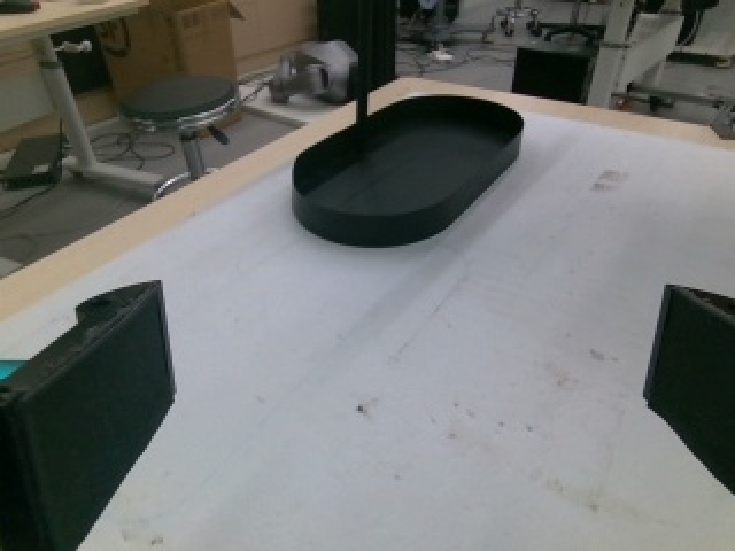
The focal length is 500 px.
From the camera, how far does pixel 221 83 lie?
1.34 meters

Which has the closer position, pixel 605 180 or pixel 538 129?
pixel 605 180

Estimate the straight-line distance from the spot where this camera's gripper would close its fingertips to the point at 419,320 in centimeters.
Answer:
21.7

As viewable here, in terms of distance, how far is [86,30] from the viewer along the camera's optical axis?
2.04m

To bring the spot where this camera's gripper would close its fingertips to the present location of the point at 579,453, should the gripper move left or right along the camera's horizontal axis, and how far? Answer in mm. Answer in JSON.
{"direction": "right", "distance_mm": 98}

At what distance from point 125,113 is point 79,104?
4.288 feet

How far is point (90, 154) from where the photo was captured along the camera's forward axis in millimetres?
1839

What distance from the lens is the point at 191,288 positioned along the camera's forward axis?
0.36 metres

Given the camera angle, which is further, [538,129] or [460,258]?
[538,129]

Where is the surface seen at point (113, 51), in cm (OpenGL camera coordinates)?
(-112.0, 98.7, -216.1)

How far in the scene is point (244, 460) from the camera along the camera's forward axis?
0.817 feet

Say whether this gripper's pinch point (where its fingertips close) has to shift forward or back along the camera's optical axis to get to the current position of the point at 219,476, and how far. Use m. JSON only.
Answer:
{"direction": "forward", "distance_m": 0.129}

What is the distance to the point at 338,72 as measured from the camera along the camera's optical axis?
2337mm

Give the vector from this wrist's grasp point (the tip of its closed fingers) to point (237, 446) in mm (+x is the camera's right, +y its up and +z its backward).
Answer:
(-75, -81, -142)

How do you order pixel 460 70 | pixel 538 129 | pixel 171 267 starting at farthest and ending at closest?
1. pixel 460 70
2. pixel 538 129
3. pixel 171 267

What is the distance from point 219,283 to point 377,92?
494mm

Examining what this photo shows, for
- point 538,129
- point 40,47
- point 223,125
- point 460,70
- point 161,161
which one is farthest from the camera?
point 460,70

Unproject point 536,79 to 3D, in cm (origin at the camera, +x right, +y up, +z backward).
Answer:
(71.1, 82.9, -210.8)

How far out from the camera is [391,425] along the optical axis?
0.26 metres

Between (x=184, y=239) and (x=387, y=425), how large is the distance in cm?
24.3

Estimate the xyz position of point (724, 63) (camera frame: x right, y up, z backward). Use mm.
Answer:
(1993, 1187, -2796)

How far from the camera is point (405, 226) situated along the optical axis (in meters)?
0.39

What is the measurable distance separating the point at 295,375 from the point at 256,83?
2.77 meters

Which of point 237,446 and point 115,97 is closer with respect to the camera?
point 237,446

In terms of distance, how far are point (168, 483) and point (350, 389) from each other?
10.4cm

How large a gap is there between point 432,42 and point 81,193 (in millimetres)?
2461

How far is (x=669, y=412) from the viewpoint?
8.8 cm
